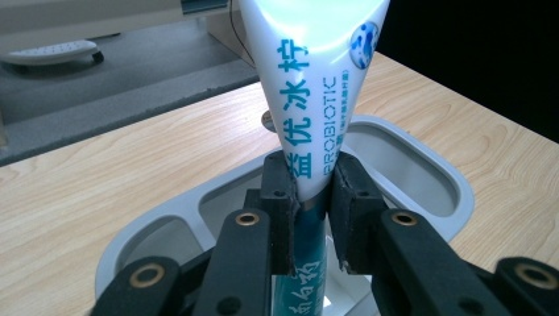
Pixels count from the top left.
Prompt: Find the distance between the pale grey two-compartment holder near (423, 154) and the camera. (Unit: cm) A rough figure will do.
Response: About 15 cm.

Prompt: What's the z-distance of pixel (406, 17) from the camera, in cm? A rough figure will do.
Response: Around 101 cm.

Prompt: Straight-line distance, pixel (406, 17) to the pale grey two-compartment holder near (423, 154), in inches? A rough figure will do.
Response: I get 42 in.

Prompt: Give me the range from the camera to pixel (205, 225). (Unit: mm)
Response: Estimated at 109 mm.

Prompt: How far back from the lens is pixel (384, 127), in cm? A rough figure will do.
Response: The depth is 16 cm.

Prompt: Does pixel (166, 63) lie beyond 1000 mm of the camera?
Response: yes

